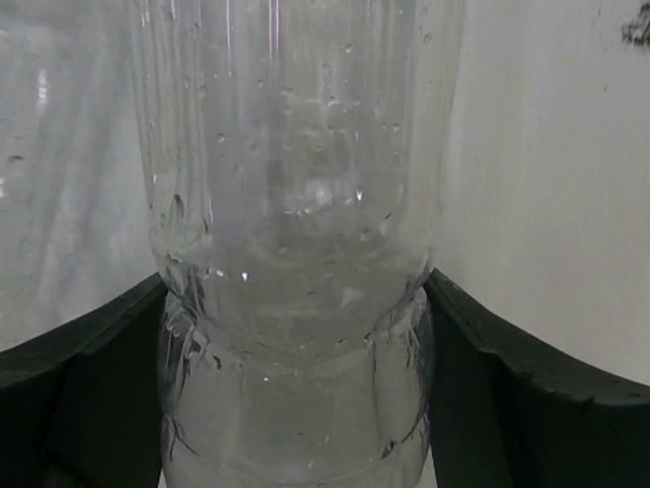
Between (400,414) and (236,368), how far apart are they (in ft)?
0.14

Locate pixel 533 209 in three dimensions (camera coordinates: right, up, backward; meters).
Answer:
(0.064, 0.011, -0.169)

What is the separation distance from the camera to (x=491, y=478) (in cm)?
8.2

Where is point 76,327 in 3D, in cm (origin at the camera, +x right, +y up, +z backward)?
(-4.4, -1.5, -9.7)

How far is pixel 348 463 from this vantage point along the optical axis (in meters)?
0.13

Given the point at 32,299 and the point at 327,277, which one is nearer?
the point at 327,277

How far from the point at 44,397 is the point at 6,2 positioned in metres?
0.12

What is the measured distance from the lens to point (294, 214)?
0.12 metres

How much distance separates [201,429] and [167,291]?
0.03 meters

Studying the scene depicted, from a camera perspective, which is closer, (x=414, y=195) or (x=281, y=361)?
(x=281, y=361)

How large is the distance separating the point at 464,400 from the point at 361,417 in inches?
1.57

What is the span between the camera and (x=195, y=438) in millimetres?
129

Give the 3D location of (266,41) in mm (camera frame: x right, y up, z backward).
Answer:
(-13, 44, -116)

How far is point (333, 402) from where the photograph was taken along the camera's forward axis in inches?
5.06

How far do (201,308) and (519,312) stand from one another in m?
0.11

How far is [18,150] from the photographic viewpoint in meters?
0.15

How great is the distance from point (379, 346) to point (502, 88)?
8.3 cm

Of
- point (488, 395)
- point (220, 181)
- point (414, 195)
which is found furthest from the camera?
point (414, 195)

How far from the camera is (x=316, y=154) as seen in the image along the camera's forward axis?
0.402 feet

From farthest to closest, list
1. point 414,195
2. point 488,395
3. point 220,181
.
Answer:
point 414,195 > point 220,181 > point 488,395

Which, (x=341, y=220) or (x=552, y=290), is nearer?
(x=341, y=220)

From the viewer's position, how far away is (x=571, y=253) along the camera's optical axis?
174 mm

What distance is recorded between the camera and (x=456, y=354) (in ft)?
0.34
